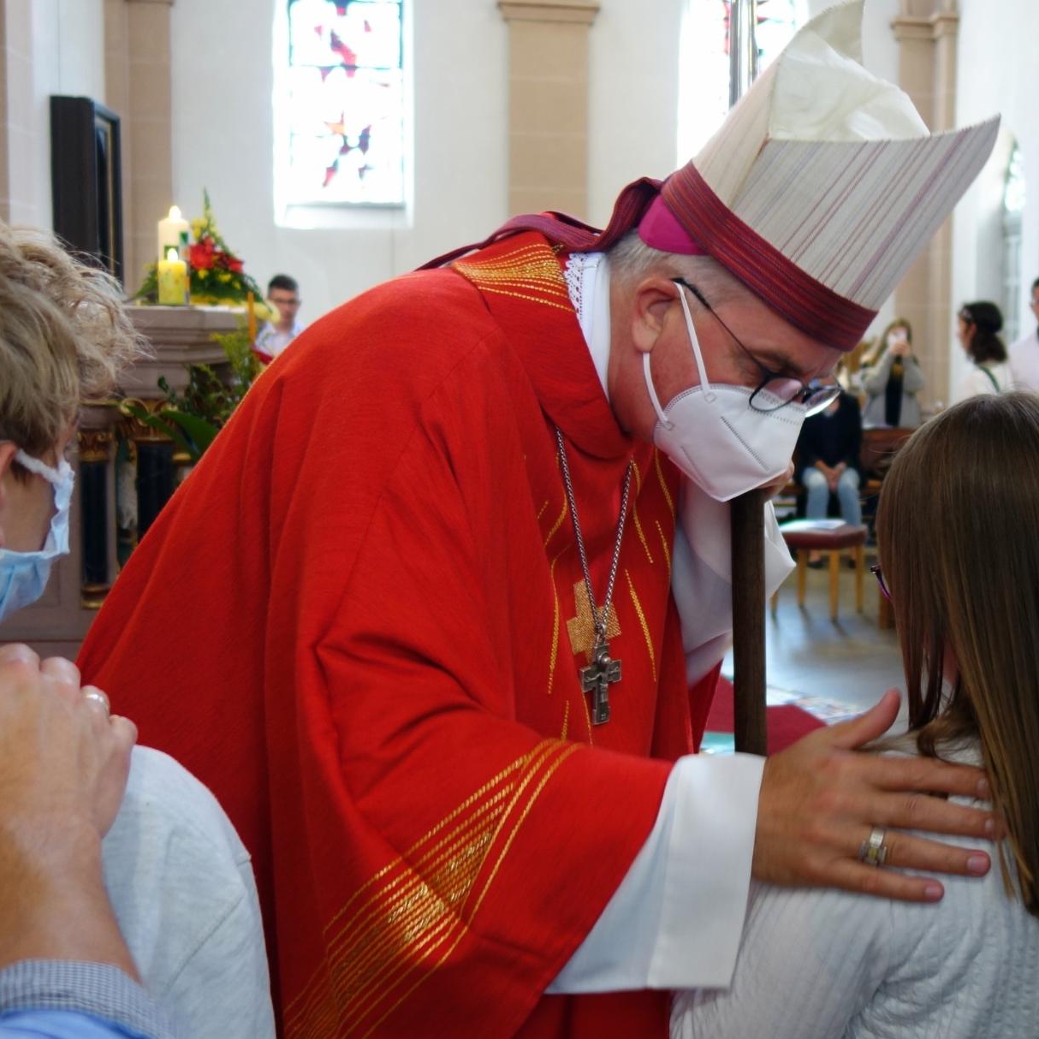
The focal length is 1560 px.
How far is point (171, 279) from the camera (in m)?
5.391
